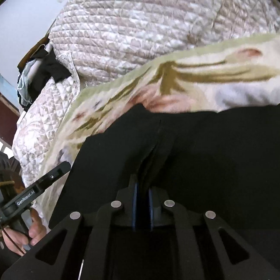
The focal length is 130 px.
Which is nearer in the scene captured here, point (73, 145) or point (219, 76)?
point (219, 76)

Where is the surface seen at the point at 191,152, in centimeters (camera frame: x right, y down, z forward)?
(4.8, 1.2, 11.5)

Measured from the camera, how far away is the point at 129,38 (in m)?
0.338

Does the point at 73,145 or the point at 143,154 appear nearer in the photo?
the point at 143,154

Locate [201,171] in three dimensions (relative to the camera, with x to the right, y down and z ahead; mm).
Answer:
(52, 26, 101)

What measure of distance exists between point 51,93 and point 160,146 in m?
0.521

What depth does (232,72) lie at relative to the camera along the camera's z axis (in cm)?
15.6

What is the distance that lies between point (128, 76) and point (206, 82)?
0.269 meters

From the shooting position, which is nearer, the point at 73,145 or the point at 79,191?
the point at 79,191

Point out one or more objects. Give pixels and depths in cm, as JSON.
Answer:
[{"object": "pants", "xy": [217, 150], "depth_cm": 10.2}]

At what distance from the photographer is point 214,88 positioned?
0.529 feet

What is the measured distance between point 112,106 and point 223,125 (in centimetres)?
25.7

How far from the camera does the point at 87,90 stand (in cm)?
49.7

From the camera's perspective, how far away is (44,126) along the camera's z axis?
39.3cm

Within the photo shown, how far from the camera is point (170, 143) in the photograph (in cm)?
13.1

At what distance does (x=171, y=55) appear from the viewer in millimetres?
293

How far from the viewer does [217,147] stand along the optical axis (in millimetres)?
103

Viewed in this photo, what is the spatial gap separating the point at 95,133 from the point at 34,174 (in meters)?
0.358
